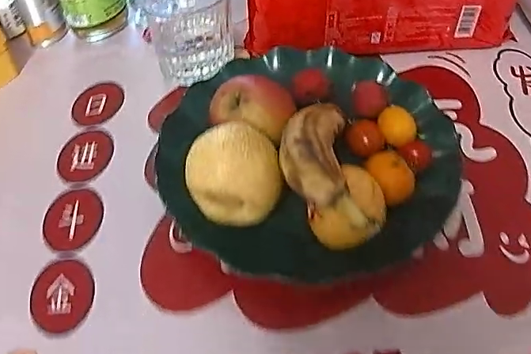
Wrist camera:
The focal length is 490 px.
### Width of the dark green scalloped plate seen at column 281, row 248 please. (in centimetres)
23.5 cm or so.

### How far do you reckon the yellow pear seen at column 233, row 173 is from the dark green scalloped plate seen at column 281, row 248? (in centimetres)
About 6.6 cm apart.

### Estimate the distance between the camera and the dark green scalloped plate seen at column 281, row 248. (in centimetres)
33.5 cm from the camera.

